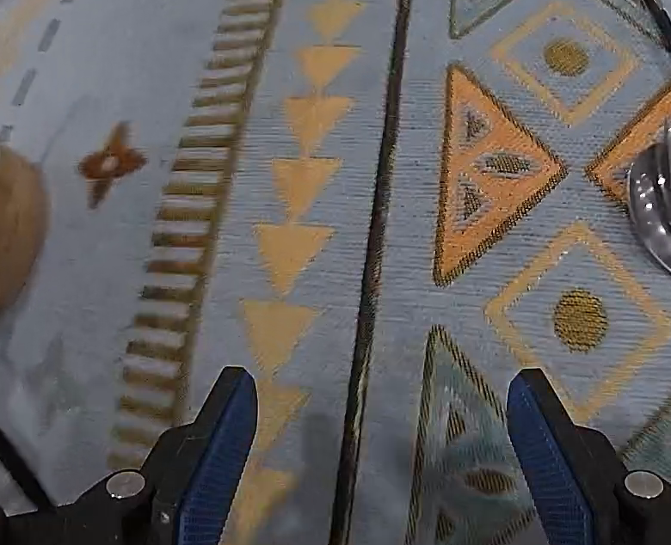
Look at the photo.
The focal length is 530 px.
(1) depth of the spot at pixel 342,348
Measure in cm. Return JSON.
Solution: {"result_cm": 16.4}
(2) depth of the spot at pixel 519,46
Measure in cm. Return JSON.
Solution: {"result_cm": 18.1}
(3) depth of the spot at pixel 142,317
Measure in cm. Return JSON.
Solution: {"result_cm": 18.9}
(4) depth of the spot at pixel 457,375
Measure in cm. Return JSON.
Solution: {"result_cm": 15.1}
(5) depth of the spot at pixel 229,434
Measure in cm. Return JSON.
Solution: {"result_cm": 9.7}
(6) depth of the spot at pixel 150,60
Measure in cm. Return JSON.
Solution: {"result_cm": 23.8}
